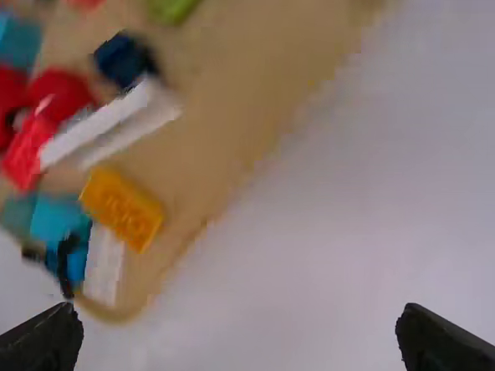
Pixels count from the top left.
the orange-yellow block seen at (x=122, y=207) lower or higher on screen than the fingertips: higher
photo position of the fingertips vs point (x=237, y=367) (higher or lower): higher
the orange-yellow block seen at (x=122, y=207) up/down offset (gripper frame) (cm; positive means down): 4
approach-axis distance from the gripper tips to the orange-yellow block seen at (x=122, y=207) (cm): 15
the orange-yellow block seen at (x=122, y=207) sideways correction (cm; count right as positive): -9
